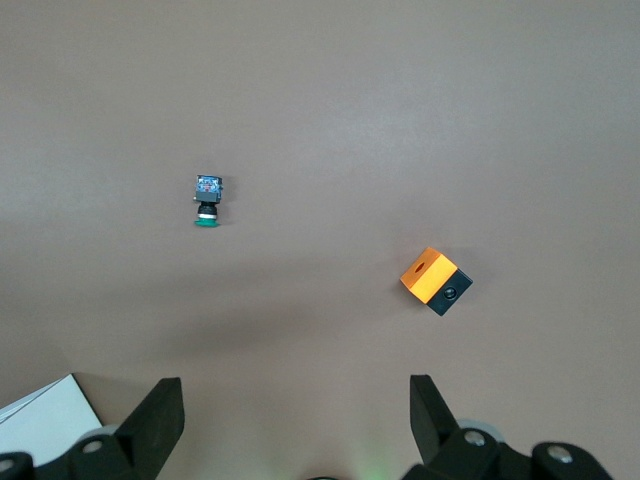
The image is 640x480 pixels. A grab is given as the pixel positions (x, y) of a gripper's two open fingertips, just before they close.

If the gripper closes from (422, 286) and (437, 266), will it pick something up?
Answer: No

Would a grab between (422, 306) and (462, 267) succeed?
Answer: Yes

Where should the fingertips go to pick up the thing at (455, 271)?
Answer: [[415, 300], [449, 255]]

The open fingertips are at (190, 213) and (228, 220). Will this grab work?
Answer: Yes

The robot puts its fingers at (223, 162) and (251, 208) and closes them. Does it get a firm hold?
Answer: No

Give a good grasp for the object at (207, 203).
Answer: [[195, 180], [224, 225]]

